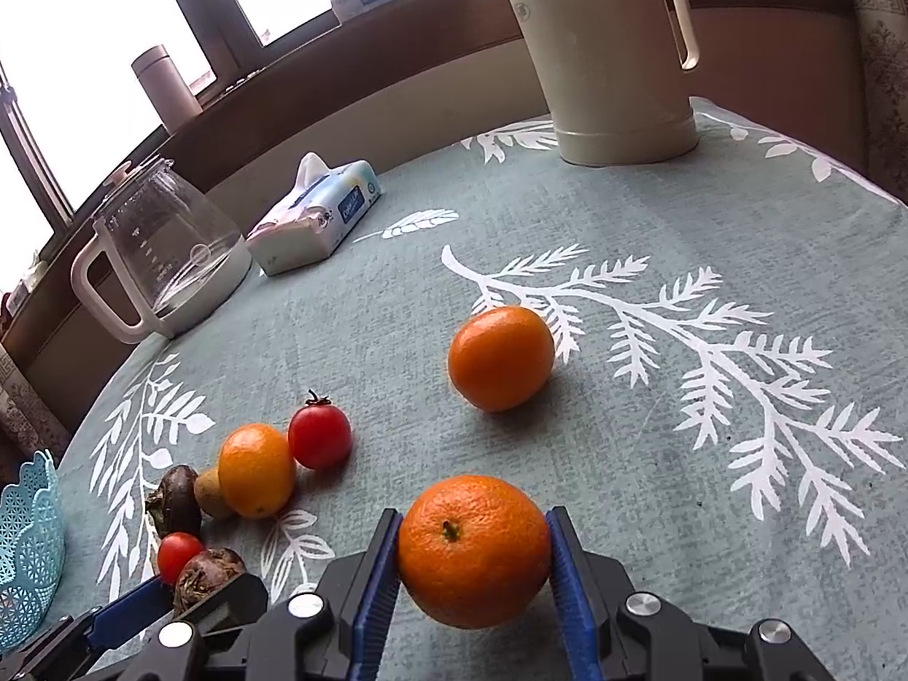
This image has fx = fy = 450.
### Would 'it's to the left of the dark wrinkled fruit at pixel (172, 504)' be a correct hint for locating the red tomato at pixel (318, 429) in this photo?
No

### If a laser pointer's dot moved from the dark wrinkled fruit at pixel (172, 504) to the smaller orange at pixel (500, 360) on a screen displaying this picture, would it travel left or right?
Right

